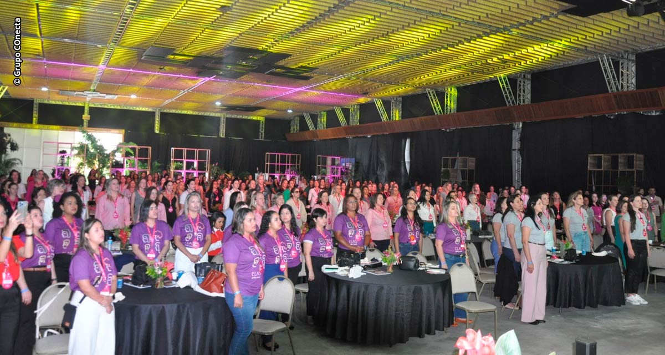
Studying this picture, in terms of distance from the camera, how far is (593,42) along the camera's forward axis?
10539 mm

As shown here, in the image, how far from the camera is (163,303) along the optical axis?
424 cm

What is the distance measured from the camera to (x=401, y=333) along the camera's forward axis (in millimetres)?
5410

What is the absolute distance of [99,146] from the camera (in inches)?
846

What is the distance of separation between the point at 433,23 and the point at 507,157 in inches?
251

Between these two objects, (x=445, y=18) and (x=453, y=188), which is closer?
(x=445, y=18)

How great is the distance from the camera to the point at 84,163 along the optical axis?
21.4 meters

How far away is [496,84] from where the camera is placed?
15.0 metres

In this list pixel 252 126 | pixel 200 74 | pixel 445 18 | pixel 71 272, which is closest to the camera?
pixel 71 272

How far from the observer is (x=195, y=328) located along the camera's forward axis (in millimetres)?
4312

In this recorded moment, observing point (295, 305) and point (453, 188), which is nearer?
point (295, 305)

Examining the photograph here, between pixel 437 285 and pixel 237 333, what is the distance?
2208 mm

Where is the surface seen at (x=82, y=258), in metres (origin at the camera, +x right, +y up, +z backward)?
(-1.93, -0.62, -4.04)

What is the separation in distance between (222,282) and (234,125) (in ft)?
73.0

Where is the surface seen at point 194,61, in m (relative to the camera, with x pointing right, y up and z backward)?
(-3.43, 2.88, -12.96)

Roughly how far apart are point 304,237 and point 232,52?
272 inches

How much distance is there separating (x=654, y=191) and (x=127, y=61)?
12.7m

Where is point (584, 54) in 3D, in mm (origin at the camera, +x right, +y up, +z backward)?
(5586, 2722, -11602)

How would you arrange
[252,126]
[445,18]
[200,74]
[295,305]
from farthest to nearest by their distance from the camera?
[252,126], [200,74], [445,18], [295,305]

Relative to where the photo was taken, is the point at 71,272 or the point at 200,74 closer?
the point at 71,272

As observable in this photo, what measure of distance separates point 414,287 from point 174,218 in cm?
763

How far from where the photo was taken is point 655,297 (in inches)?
336

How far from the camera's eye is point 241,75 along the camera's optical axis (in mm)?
14328
